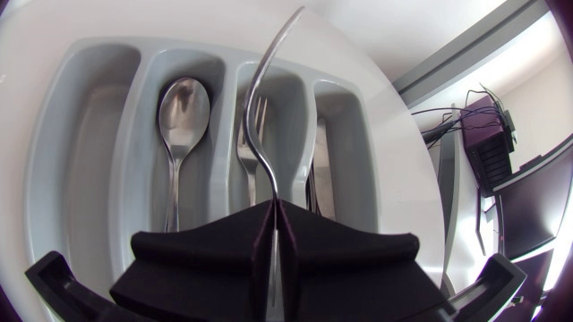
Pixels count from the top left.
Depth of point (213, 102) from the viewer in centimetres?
15.6 centimetres
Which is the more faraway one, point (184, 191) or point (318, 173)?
point (318, 173)
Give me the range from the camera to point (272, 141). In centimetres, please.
18.5 centimetres
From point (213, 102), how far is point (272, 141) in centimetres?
6.4 centimetres
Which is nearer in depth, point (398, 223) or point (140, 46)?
point (140, 46)
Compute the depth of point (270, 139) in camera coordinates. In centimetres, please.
18.6 centimetres
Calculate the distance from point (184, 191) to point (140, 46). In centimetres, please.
11.8 centimetres
